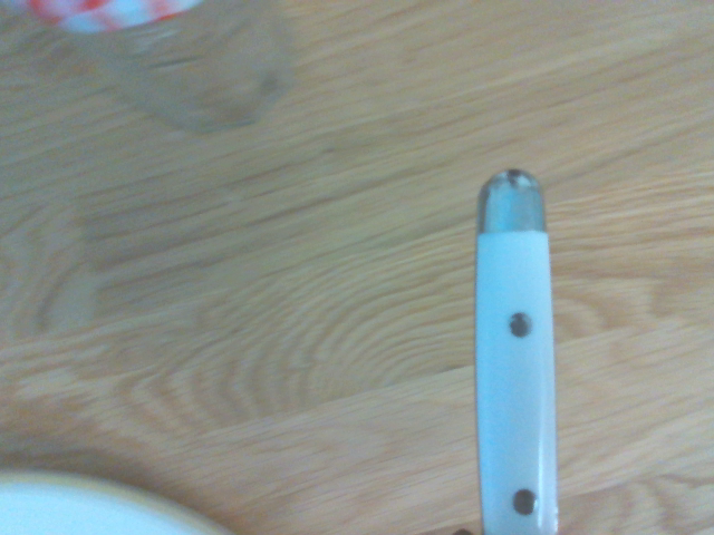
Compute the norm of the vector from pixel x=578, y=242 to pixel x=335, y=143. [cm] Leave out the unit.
9.1
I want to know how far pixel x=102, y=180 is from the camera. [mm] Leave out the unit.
242
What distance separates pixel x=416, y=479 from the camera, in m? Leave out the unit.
0.226
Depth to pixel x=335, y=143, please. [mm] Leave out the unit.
241
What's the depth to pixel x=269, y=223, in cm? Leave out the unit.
23.9
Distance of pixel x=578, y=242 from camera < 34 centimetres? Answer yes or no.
yes
